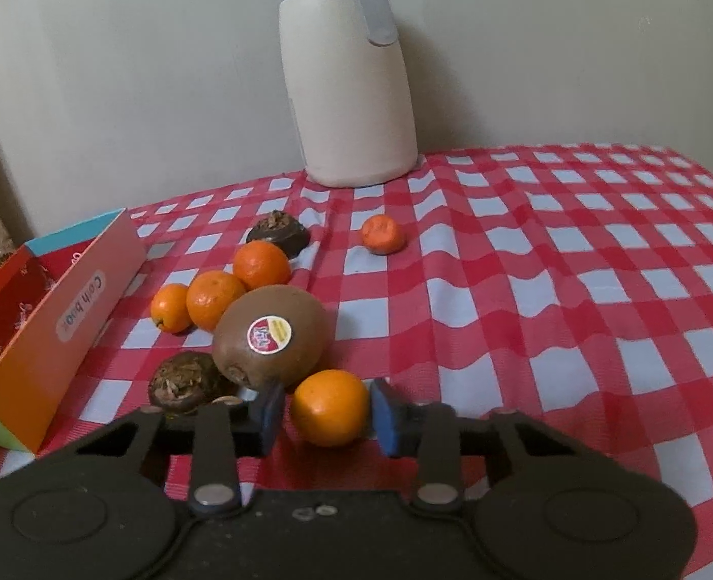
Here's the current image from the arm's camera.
how far the white jug located at (347,104) from the dark brown fruit located at (184,382)
Use meters. Roughly is fine.
0.28

From where this photo was taken, how far away is the dark brown fruit located at (184,382), in meters? Roughly is fine.
0.16

distance from camera to the white jug located at (347,104), in meters? Roughly is fine.
0.32

For the kiwi located at (271,340) and the checked tablecloth located at (566,282), whose distance to the camera is larger?
checked tablecloth

